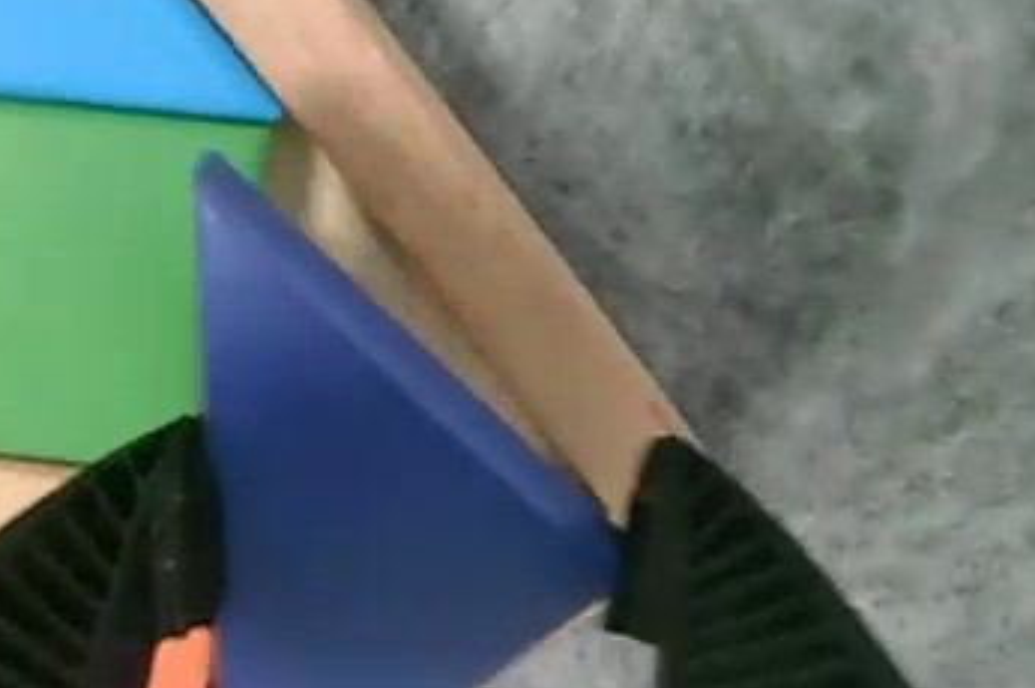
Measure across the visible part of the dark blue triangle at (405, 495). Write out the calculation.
Physical size ≈ 3.2 cm
Opposite edges: (223, 504), (585, 487)
Apparent size = √((585 - 223)² + (504 - 487)²) = 362 px
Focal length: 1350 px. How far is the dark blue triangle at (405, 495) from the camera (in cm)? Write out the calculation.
Depth = focal length · physical size / apparent size = 1350 · 3.2 / 362 = 11.9 cm
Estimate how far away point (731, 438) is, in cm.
14.1
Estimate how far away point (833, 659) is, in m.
0.097
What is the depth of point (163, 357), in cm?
12.4
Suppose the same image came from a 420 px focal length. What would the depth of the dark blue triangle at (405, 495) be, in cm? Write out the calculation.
Depth = focal length · physical size / apparent size = 420 · 3.2 / 362 = 3.7 cm
